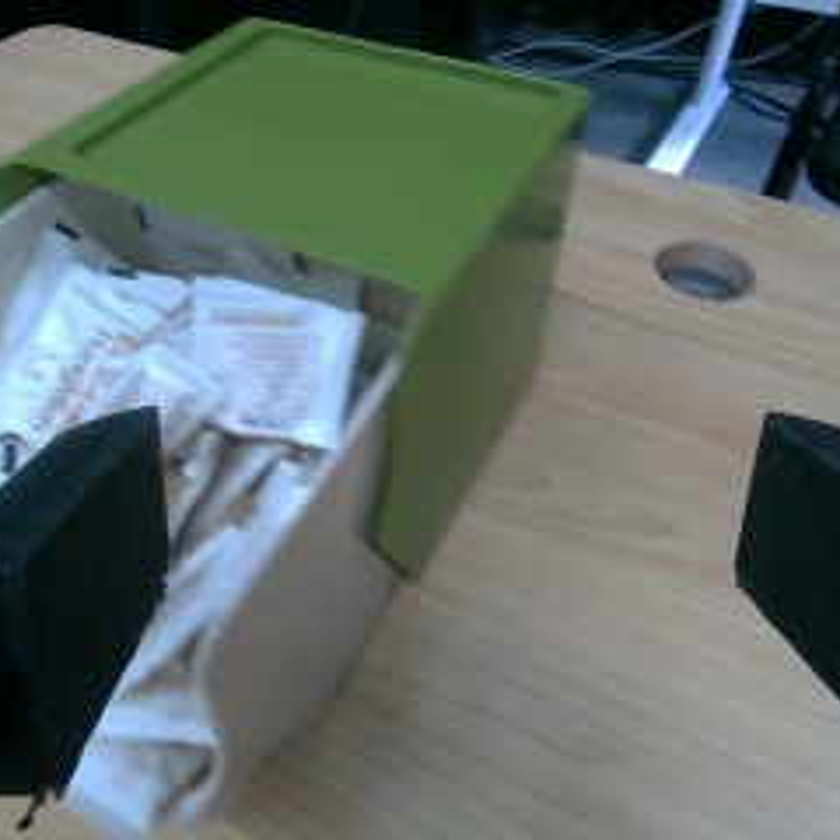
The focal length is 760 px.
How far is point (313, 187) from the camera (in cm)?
21.5
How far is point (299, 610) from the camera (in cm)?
17.8
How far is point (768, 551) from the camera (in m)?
0.092
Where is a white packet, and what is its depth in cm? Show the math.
Location: (278, 341)
Edges: (251, 437), (280, 296)
Span in the image = sqrt((280 - 251)**2 + (437 - 296)**2) = 144 px
Physical span ~ 4.1 cm
Distance = focal length * physical span / span in the image = 760 * 4.1 / 144 = 21.6 cm
